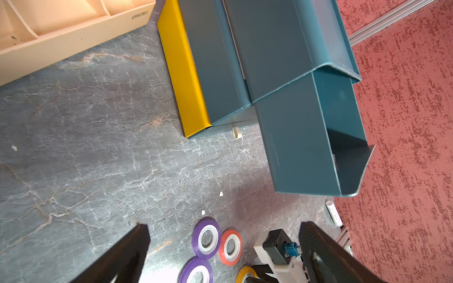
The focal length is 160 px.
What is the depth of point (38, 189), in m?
0.161
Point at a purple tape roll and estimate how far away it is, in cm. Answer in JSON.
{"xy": [208, 225], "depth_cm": 26.7}
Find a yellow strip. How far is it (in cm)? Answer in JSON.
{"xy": [195, 121], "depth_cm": 24.1}
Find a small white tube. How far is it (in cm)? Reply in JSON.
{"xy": [329, 203], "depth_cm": 60.1}
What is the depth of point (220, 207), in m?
0.297
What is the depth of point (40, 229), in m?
0.156
